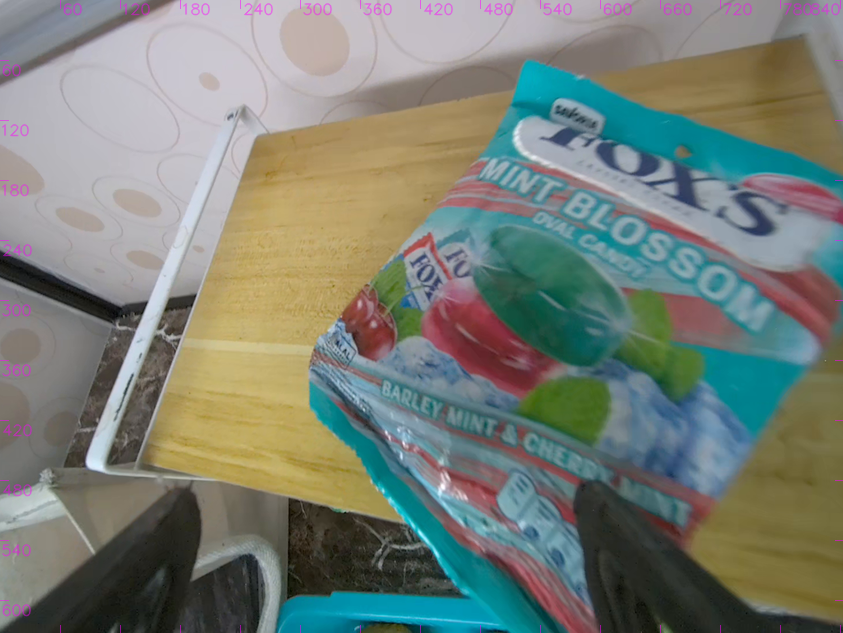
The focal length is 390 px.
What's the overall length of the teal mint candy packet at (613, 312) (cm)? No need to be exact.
16cm.
